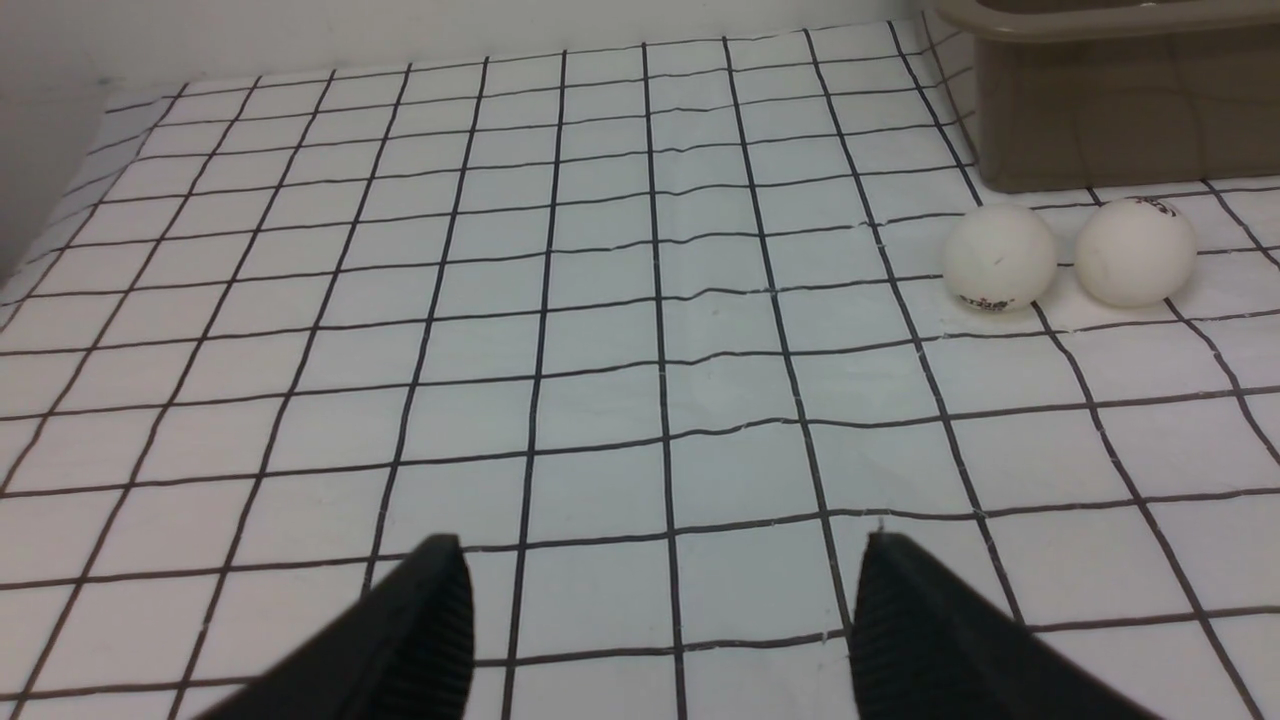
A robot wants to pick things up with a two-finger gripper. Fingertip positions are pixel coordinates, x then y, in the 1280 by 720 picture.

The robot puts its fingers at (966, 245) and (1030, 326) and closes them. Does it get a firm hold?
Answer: Yes

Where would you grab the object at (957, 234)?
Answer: [[920, 255], [1058, 321]]

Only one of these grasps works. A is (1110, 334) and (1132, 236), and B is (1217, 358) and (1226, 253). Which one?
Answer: A

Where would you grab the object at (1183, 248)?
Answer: [[1075, 333], [1221, 260]]

